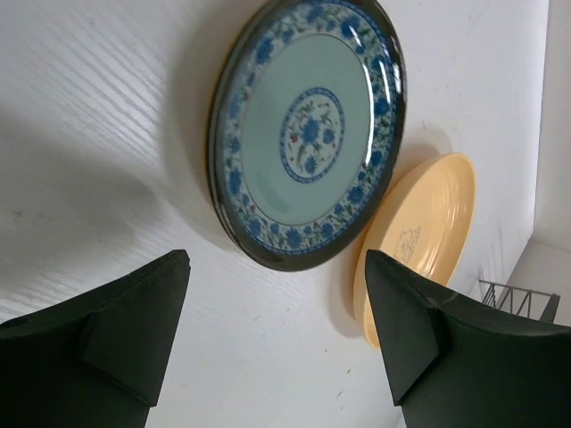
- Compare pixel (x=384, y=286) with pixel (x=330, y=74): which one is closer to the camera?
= pixel (x=384, y=286)
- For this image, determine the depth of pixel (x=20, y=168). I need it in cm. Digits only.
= 11.7
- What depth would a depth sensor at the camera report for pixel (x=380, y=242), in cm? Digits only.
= 25.6
